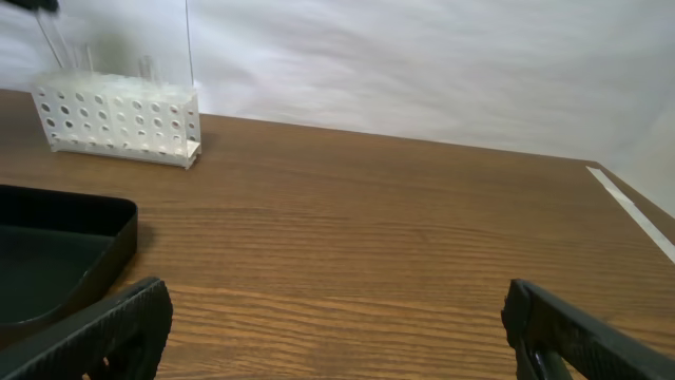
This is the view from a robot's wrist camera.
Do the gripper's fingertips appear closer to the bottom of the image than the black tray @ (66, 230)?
Yes.
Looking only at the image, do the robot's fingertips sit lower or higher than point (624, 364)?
The robot's fingertips are higher in the image.
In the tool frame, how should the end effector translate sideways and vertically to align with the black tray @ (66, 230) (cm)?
Move the gripper 26 centimetres to the left and 11 centimetres down.
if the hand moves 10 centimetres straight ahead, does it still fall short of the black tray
yes
